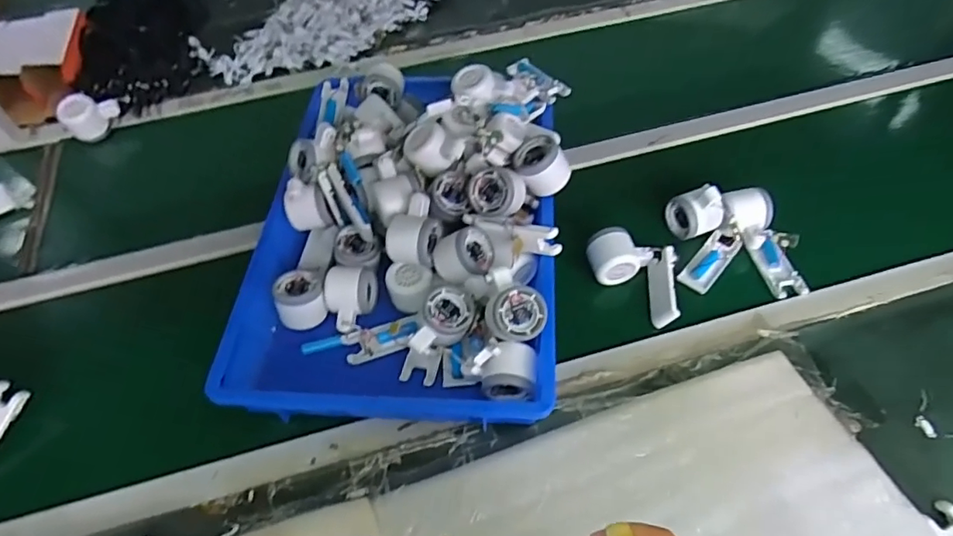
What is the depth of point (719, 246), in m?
0.65
